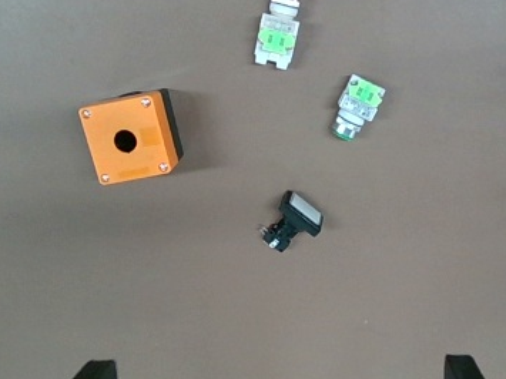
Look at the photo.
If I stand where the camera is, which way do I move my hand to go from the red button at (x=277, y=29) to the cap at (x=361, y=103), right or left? right
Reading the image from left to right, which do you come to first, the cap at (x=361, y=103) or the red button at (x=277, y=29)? the red button
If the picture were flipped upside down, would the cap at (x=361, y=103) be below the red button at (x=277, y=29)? no
